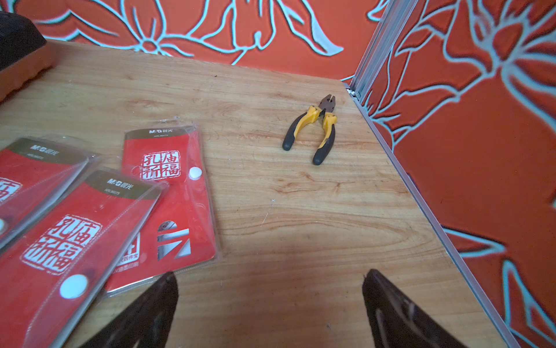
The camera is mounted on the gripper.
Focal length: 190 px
Query: If this photo were flipped left-to-right, would the red card at (174, 243) be to the right or left of the white snap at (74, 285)?
Result: Left
Query: With respect to the white snap, does a rightward slide of the gripper in the camera image move it away from it or toward it?
Result: Away from it
Query: Were the red card at (174, 243) dragged directly away from the gripper, would it drift left or right in this view?
Result: Left
